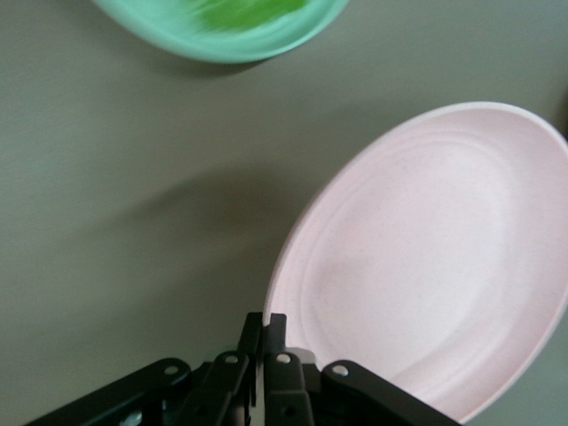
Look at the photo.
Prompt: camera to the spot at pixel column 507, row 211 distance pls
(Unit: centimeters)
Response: 19.6 cm, roughly.

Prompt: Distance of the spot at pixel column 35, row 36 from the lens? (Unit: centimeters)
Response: I'd say 19.3 cm.

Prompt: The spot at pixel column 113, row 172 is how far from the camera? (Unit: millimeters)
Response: I'd estimate 224 mm.

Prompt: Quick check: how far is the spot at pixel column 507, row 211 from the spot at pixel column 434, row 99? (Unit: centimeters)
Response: I get 15.1 cm.

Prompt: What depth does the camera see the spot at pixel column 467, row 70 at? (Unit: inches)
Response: Maybe 12.3 in.

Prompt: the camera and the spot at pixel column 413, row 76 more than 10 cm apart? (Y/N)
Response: Y

